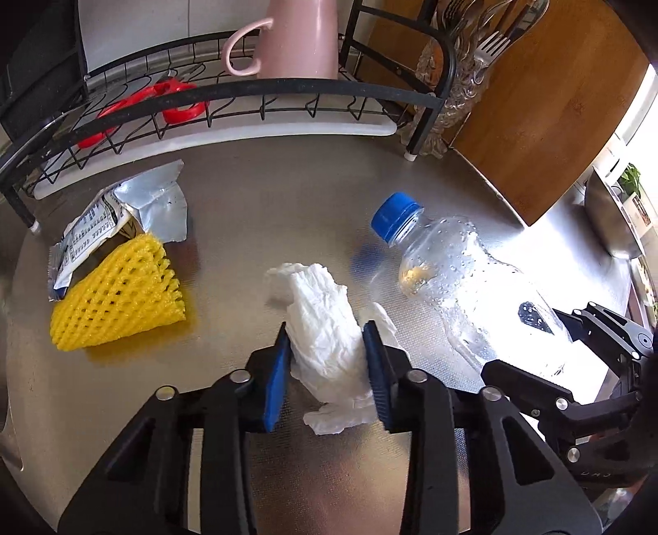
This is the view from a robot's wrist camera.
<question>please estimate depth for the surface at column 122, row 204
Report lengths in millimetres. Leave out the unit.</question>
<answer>93</answer>
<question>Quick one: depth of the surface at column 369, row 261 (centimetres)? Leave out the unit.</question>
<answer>16.3</answer>
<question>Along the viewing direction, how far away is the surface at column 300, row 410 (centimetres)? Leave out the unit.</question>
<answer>11.2</answer>
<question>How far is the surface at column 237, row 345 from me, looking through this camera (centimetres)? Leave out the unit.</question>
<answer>12.2</answer>
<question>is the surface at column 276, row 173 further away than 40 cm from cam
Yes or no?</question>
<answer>no</answer>
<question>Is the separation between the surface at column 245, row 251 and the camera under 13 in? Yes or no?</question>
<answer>yes</answer>
